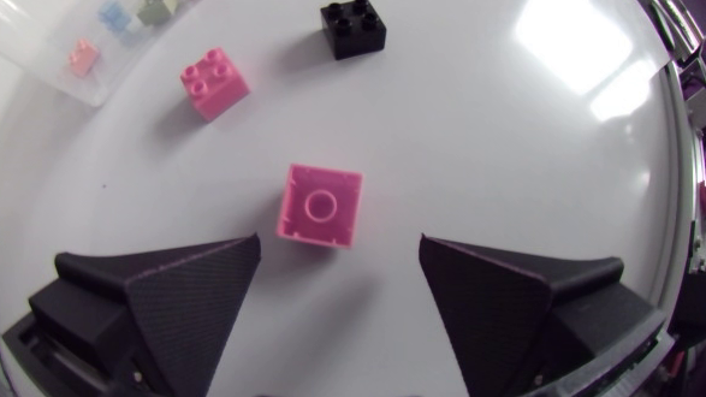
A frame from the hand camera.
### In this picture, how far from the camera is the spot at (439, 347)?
0.121 meters.

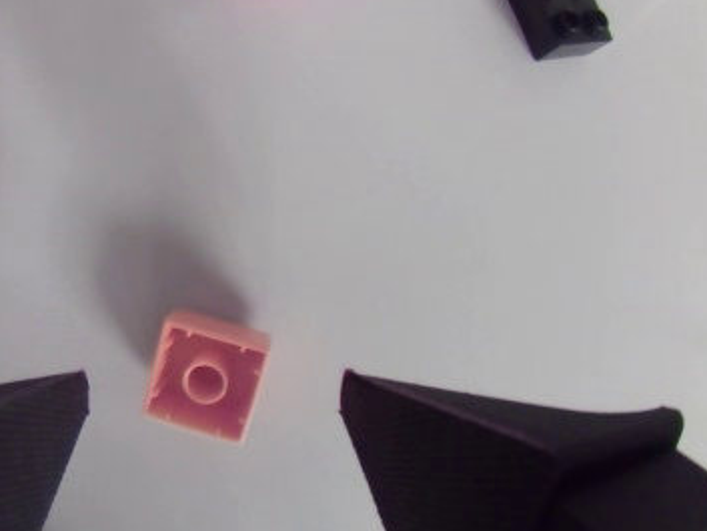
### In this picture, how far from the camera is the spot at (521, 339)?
0.161 meters.

